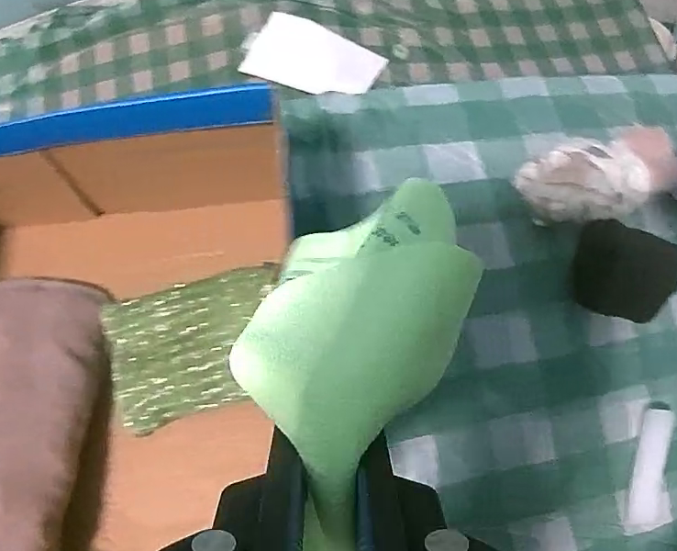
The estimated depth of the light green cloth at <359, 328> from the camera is 11.7cm.
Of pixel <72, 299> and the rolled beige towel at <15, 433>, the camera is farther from pixel <72, 299>.
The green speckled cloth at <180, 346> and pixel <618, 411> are 25.9cm apart.
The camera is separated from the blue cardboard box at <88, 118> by 23.9cm.
